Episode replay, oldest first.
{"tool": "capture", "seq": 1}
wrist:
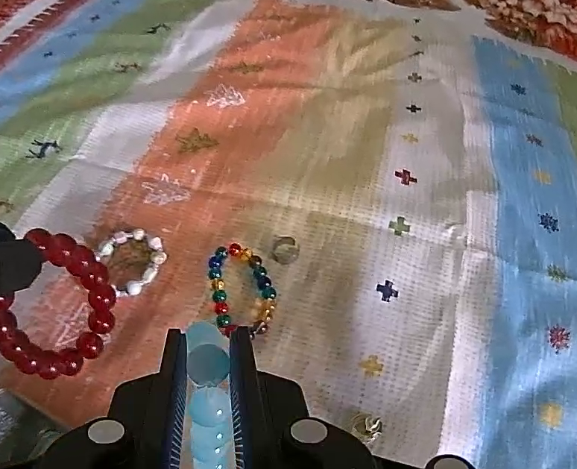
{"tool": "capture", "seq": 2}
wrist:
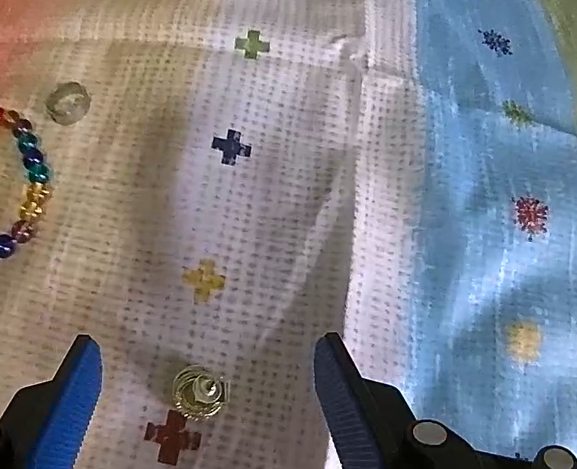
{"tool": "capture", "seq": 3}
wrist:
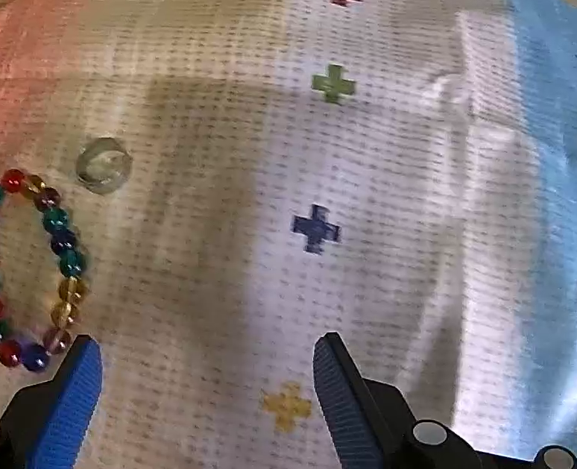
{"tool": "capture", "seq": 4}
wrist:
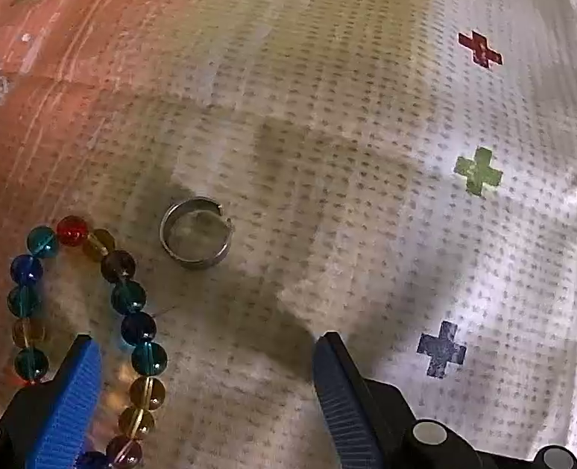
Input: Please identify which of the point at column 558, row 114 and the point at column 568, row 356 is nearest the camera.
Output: point at column 568, row 356
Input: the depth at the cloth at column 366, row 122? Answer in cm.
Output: 14.2
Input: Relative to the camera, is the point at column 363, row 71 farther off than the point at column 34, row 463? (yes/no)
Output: yes
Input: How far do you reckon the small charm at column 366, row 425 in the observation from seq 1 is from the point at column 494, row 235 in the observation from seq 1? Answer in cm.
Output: 18.5
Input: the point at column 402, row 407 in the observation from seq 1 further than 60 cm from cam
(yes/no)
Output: no
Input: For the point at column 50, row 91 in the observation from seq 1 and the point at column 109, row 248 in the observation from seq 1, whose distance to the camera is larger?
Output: point at column 50, row 91 in the observation from seq 1
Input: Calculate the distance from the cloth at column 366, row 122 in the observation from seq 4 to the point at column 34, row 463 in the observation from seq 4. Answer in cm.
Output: 12.8
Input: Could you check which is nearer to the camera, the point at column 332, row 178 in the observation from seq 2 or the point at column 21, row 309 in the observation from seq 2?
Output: point at column 21, row 309 in the observation from seq 2
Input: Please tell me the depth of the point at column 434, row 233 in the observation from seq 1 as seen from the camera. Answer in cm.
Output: 34.1
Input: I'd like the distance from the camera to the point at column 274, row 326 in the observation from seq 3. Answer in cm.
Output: 13.9
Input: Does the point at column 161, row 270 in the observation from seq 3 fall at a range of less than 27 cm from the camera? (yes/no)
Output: yes
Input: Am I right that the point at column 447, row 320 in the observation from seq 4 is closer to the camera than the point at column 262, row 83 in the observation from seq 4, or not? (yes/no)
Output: yes
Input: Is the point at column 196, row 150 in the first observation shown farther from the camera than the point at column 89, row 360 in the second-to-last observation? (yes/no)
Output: yes
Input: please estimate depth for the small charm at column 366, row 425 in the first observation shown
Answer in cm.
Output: 25.3
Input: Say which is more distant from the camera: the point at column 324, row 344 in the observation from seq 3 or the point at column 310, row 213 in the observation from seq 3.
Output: point at column 310, row 213 in the observation from seq 3
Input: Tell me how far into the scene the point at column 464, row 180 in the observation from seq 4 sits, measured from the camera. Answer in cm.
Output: 13.8
